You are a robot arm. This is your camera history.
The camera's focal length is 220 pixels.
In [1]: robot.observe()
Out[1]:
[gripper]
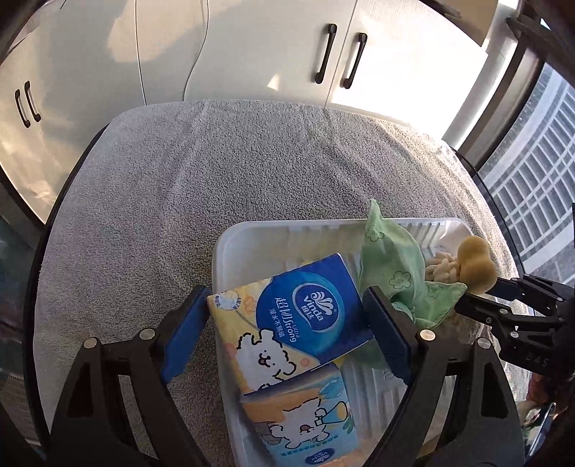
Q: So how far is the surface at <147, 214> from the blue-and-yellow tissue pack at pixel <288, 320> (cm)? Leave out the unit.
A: 16.2
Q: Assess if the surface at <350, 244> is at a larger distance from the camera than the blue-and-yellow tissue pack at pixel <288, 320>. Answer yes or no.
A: yes
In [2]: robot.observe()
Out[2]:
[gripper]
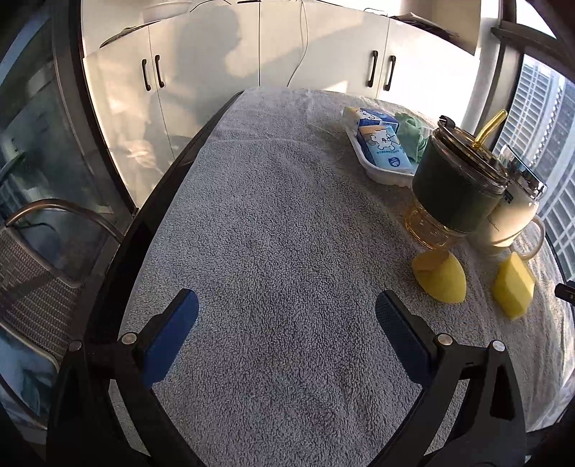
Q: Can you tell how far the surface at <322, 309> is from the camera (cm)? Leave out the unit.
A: 15.6
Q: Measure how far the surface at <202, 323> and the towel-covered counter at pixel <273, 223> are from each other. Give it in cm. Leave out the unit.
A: 11.0
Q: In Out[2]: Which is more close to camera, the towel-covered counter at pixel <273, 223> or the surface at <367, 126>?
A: towel-covered counter at pixel <273, 223>
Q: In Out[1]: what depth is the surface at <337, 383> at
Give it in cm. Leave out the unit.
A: 9.0
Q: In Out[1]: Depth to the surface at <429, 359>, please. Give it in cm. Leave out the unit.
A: 5.5
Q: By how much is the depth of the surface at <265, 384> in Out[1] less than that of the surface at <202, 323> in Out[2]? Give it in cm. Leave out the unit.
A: 6.2
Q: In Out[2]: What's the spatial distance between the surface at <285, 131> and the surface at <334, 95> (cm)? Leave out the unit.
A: 29.1
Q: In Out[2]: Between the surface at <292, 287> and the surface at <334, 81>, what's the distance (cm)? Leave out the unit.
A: 66.5
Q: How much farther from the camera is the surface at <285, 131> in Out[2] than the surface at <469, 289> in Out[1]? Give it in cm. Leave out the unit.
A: 20.5
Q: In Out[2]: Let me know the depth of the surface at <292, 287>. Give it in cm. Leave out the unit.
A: 16.7
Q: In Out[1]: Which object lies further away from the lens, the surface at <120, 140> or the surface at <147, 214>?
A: surface at <120, 140>
